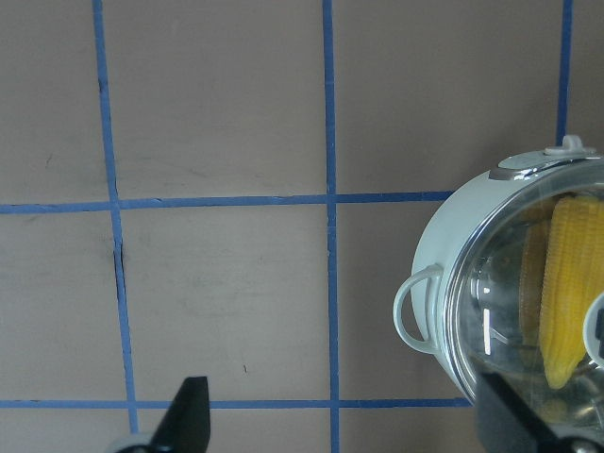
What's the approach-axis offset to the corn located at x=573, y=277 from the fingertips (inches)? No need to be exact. 9
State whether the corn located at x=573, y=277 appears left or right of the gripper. right
